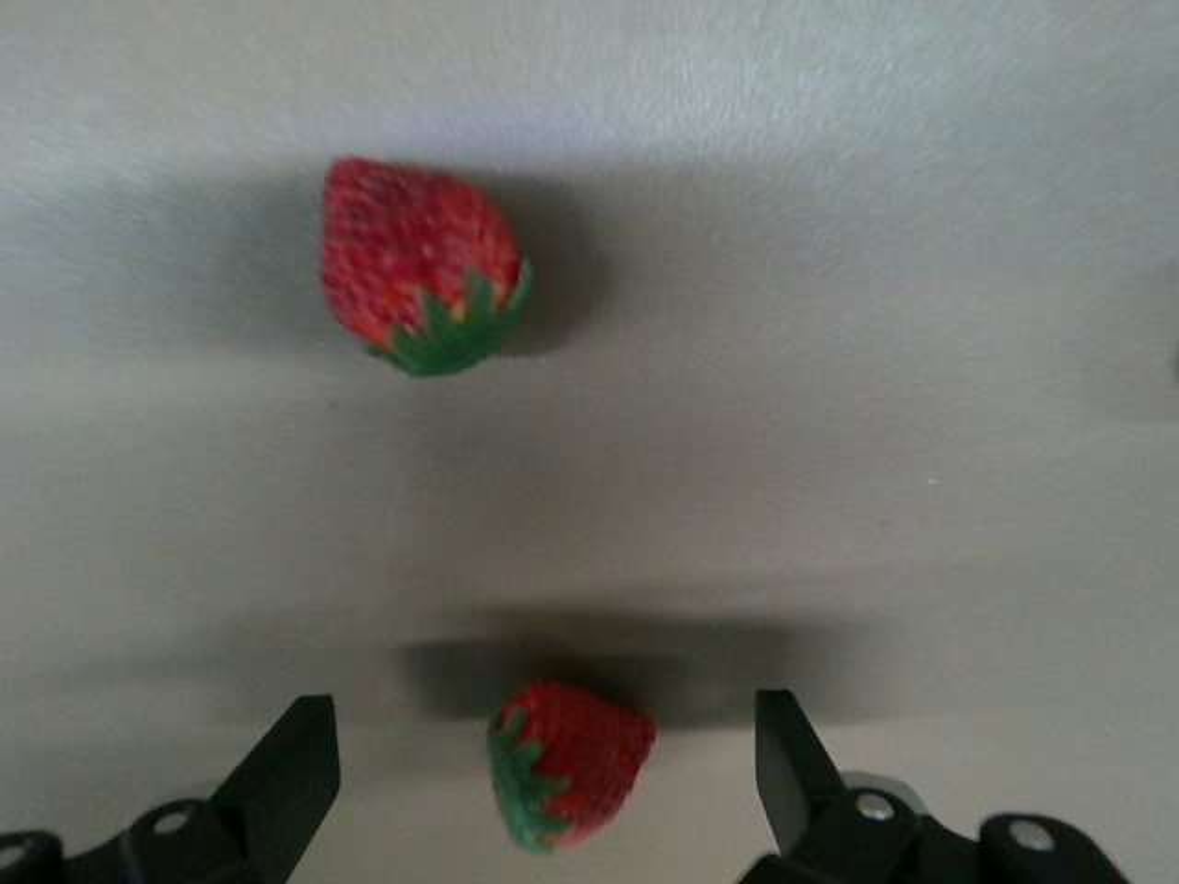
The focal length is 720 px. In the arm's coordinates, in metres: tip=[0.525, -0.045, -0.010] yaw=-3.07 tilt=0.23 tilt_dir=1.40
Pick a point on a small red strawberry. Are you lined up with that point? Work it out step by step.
Small red strawberry: pixel (424, 275)
Going straight down, the gripper lands at: (547, 704)
Gap right in the picture ≈ -0.010 m
Gap up in the picture ≈ 0.101 m
Picture right, in the arm's axes = (cos(yaw), sin(yaw)) = (cos(-3.07), sin(-3.07)) = (-0.997, -0.072)
Picture up, in the arm's axes = (-sin(yaw), cos(yaw)) = (0.072, -0.997)
Move = gap right * picture right + gap up * picture up = -0.010 * (-0.997, -0.072) + 0.101 * (0.072, -0.997) = (0.017, -0.100) m
Target = tip + move = (0.525, -0.045) + (0.017, -0.100) = (0.542, -0.145) m
Distance to move = sqrt(0.017^2 + (-0.100)^2) = 0.101 m
Lined up (within 0.02 m)? 0.101 >= 0.02, so no
